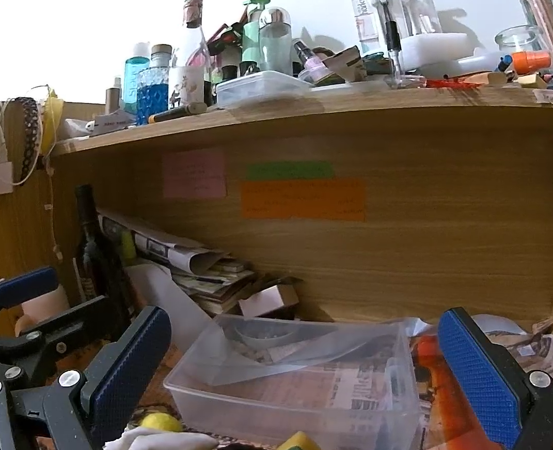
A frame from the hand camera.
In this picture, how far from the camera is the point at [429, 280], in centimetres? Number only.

43.5

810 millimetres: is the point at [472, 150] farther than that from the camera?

no

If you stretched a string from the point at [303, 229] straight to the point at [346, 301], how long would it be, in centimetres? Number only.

13.7

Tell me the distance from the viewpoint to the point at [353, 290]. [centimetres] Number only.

48.9

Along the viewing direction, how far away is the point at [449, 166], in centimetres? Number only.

39.0

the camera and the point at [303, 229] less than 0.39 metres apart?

no

